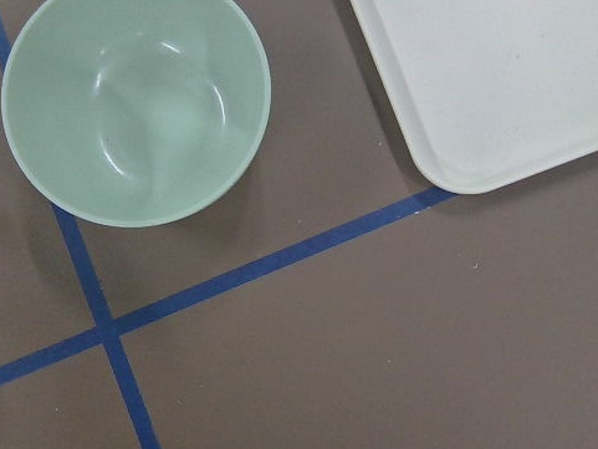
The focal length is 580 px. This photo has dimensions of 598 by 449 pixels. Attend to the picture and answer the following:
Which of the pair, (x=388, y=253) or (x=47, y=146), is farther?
(x=388, y=253)

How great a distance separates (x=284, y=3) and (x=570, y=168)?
0.194 meters

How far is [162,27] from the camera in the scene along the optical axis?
323 millimetres

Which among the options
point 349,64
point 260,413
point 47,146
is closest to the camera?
point 47,146

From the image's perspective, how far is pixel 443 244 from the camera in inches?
13.03

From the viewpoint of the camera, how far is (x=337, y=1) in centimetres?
34.8

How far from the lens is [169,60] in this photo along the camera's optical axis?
33.3cm

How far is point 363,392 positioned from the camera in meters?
0.323

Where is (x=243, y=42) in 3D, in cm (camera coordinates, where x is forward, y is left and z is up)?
(29.5, 2.8, 9.2)

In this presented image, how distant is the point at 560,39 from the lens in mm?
341

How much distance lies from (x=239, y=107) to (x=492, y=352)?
196 mm

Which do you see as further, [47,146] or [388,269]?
[388,269]

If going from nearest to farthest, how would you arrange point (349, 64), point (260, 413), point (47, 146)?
point (47, 146) → point (260, 413) → point (349, 64)

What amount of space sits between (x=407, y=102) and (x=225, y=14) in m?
0.113

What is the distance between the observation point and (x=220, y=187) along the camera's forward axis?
279 mm

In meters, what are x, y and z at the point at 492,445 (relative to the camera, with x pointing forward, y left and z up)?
(0.317, -0.108, -0.123)

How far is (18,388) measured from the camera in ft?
1.076

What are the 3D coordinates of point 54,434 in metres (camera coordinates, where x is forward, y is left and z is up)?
(0.324, 0.138, -0.119)

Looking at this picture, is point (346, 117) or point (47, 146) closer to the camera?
point (47, 146)

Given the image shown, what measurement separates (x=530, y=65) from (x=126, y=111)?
236 millimetres

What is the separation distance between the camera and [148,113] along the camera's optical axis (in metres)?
0.333

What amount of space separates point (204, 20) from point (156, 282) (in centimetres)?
14.7

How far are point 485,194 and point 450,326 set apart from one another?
3.10 inches
